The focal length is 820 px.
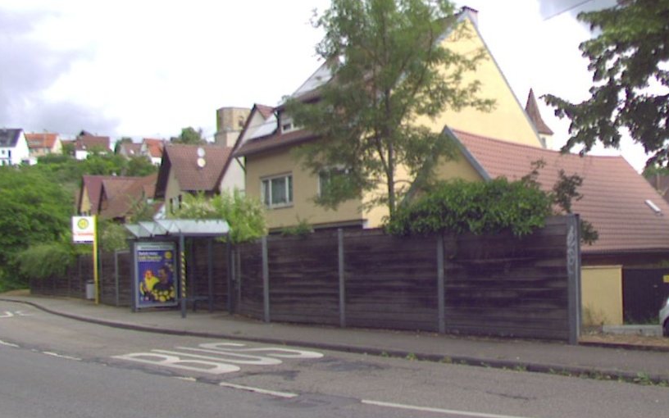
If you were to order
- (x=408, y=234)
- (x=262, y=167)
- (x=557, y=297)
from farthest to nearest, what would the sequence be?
(x=262, y=167), (x=408, y=234), (x=557, y=297)

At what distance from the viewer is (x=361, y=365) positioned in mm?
12535

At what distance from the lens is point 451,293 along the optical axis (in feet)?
49.2

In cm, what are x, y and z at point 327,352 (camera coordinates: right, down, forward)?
(-10, 247, 1457)

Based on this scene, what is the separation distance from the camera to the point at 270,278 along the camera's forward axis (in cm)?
1986

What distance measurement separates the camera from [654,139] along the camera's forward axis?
14.3 metres

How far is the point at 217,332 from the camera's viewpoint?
1859cm

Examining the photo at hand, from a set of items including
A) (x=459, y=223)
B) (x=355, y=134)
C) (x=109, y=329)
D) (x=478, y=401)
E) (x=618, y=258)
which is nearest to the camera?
(x=478, y=401)

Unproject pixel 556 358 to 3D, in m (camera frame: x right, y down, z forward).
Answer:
(3.17, 2.07, 11.33)

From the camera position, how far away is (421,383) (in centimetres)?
1043

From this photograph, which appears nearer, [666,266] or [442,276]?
[442,276]

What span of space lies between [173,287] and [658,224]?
20.3 m

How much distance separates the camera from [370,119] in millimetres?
16706

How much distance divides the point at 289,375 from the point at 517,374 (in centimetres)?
333

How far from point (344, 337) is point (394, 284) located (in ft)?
4.79

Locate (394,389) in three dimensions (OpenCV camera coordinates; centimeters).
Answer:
(75, 219, 1004)

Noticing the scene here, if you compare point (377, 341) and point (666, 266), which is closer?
point (377, 341)

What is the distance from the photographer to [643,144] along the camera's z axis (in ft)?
51.9

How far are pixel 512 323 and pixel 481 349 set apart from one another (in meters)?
1.12

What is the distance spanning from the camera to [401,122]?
56.6 ft

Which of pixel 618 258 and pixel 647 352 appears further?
pixel 618 258

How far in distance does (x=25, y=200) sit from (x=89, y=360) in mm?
37703

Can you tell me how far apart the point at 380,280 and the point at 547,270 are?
14.0ft
